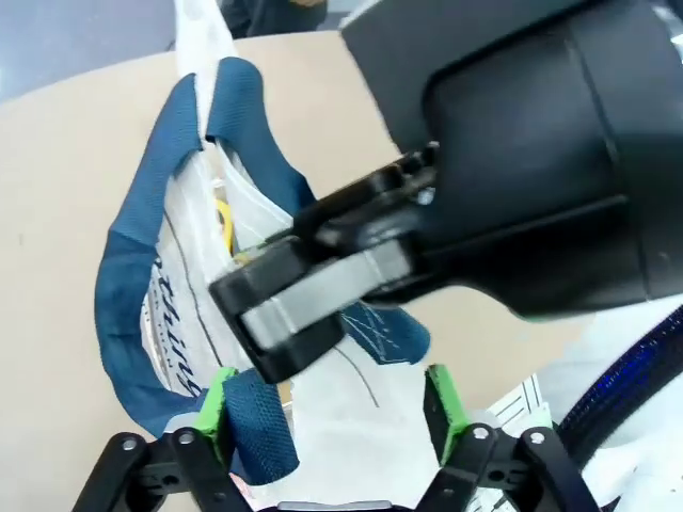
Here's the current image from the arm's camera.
- Can you tell how far the point at [92, 125] is from the camera? (in cm)
- 35.0cm
- Looking from the camera, how much further away is the point at [486, 338] than the point at [125, 173]? (in cm)
- 15.0cm
- Is the camera closer to the point at [116, 84] than to the point at [20, 305]?
- no
- what is distance between the point at [20, 305] and the point at [92, 125]
(in cm)
- 20.7cm
- How far is the point at [58, 169] from where the picture was taken? (in cm)
- 32.9cm
- Please report the distance between the lens and the point at [74, 165]. (in cm)
- 33.7cm
- What distance is there between the point at [486, 338] and the point at [116, 84]? (in cm)
- 58.0cm
